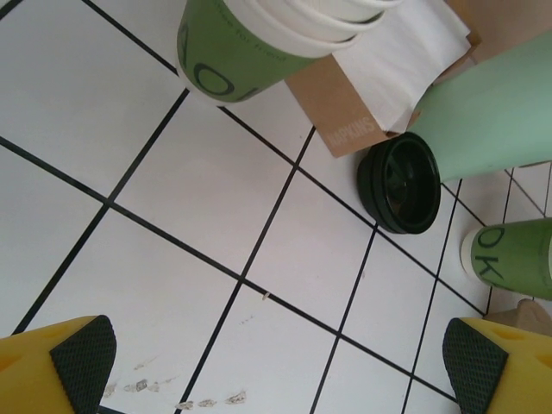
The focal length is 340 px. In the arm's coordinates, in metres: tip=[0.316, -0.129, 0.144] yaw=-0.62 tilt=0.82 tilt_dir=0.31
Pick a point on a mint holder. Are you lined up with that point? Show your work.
Mint holder: pixel (495, 111)
Going straight down, the gripper lands at: (155, 295)
Gap right in the image ≈ 0.244 m
Gap up in the image ≈ 0.145 m
Image right, in the arm's axes = (cos(yaw), sin(yaw)) = (cos(-0.62), sin(-0.62)) = (0.814, -0.581)
Image up, in the arm's axes = (-sin(yaw), cos(yaw)) = (0.581, 0.814)
Move = gap right · image right + gap up · image up = 0.244 · (0.814, -0.581) + 0.145 · (0.581, 0.814) = (0.283, -0.024) m
Target = tip + move = (0.316, -0.129) + (0.283, -0.024) = (0.599, -0.153) m
Length of the move = √(0.283² + (-0.024)²) = 0.284 m
Lined up (within 0.02 m)? 0.284 ≥ 0.02, so no
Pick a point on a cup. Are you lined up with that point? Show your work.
Cup: pixel (515, 260)
Going straight down, the gripper lands at: (155, 295)
Gap right in the image ≈ 0.321 m
Gap up in the image ≈ 0.022 m
Image right, in the arm's axes = (cos(yaw), sin(yaw)) = (cos(-0.62), sin(-0.62)) = (0.814, -0.581)
Image up, in the arm's axes = (-sin(yaw), cos(yaw)) = (0.581, 0.814)
Move = gap right · image right + gap up · image up = 0.321 · (0.814, -0.581) + 0.022 · (0.581, 0.814) = (0.274, -0.169) m
Target = tip + move = (0.316, -0.129) + (0.274, -0.169) = (0.590, -0.298) m
Length of the move = √(0.274² + (-0.169)²) = 0.322 m
Lined up (within 0.02 m)? 0.322 ≥ 0.02, so no
